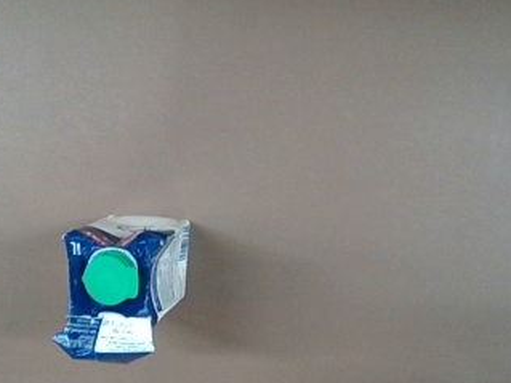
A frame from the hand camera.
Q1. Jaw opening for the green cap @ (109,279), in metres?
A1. 0.034 m.

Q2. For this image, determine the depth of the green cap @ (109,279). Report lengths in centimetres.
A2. 37.0 cm.

